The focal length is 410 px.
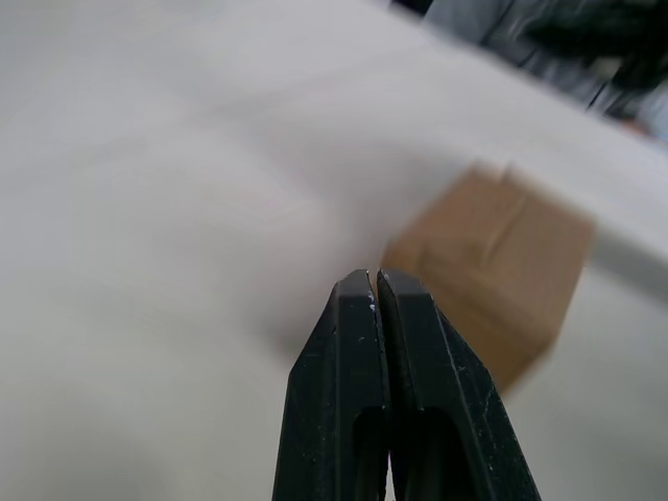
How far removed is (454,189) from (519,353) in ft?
0.25

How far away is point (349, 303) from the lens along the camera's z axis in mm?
74

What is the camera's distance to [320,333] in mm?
73

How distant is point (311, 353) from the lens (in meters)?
0.07

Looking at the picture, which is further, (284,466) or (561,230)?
(561,230)

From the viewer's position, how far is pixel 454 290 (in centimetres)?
14.4

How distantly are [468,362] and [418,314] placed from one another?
1.1cm

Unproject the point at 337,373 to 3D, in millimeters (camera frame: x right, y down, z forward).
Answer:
(0, 18, 61)

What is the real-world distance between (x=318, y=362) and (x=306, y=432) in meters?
0.01

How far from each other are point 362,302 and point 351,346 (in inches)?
0.44

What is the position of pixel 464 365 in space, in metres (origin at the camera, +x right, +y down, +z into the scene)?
(0.020, 0.018, 0.065)

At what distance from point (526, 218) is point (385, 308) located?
5.02 inches

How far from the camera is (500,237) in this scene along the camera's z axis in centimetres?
16.4

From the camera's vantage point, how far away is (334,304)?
77 millimetres

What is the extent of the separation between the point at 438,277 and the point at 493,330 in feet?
0.09

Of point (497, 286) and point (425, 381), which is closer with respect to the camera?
point (425, 381)

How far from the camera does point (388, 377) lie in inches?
2.68

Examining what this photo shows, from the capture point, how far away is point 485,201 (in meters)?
0.18

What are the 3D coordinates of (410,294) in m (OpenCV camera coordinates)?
(0.014, 0.008, 0.075)

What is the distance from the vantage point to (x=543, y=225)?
17.9cm
